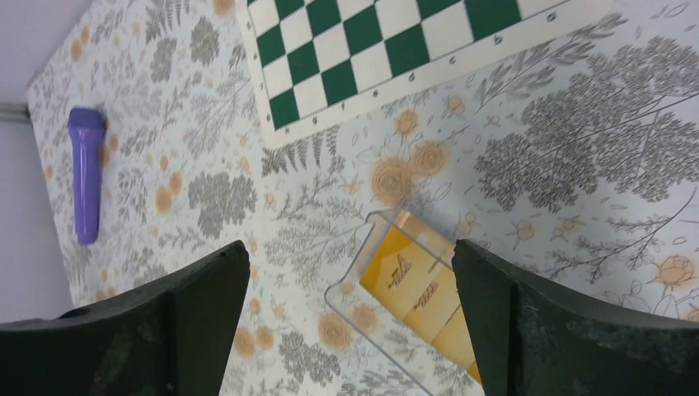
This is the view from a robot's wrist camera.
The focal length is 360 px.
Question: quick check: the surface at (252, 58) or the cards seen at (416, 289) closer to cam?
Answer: cards seen at (416, 289)

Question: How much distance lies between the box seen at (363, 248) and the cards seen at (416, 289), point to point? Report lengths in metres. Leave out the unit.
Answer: 0.067

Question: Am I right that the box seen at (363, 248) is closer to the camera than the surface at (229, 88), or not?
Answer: Yep.

